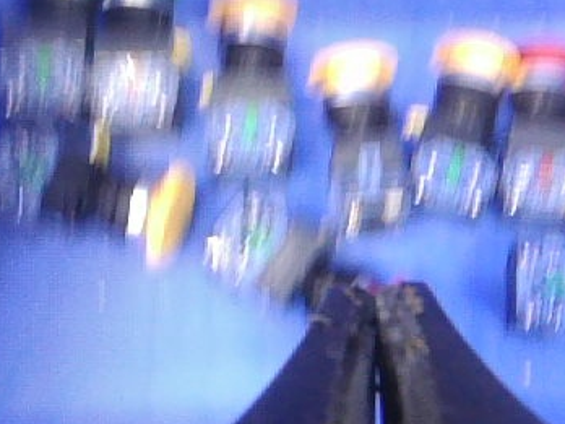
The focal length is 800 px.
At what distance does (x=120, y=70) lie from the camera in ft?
1.082

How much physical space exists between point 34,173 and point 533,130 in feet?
0.646

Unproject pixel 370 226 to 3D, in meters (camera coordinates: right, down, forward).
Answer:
(0.035, 0.006, 0.318)

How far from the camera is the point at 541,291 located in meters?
0.305

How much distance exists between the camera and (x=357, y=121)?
31.7cm

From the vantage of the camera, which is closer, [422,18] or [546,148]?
[546,148]

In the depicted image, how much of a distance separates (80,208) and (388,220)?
119 mm

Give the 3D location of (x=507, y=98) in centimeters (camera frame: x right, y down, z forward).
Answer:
(9.5, -4.8, 33.0)

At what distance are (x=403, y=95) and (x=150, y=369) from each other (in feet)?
0.509

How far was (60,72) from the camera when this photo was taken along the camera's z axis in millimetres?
329

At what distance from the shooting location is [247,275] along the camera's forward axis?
0.318 m

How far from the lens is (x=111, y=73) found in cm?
33.0

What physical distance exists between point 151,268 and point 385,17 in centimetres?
15.3

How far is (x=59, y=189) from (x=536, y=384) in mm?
205

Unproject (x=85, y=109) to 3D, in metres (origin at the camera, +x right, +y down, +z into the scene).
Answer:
(-0.078, -0.041, 0.331)

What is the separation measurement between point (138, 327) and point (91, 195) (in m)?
0.056

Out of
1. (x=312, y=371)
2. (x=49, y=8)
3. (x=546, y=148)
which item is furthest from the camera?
(x=49, y=8)

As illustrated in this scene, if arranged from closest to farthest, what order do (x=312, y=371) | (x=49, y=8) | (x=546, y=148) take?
(x=312, y=371) → (x=546, y=148) → (x=49, y=8)

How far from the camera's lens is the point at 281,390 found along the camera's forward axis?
8.5 cm

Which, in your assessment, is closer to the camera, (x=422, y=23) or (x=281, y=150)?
(x=281, y=150)

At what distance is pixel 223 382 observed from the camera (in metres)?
0.327

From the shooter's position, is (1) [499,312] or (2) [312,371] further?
(1) [499,312]

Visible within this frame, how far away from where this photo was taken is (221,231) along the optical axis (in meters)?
0.320
